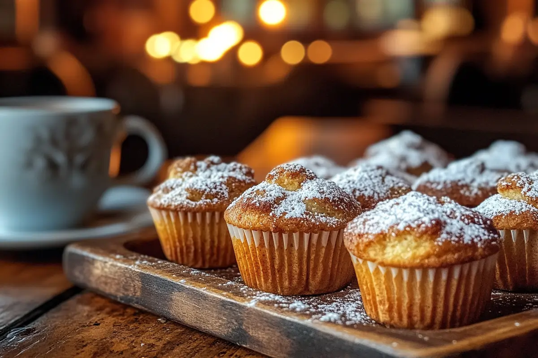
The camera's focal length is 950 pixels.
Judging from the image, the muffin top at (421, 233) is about 0.071 meters long.
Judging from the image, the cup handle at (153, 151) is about 0.052 meters long.
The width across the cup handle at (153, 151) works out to 0.033 meters.
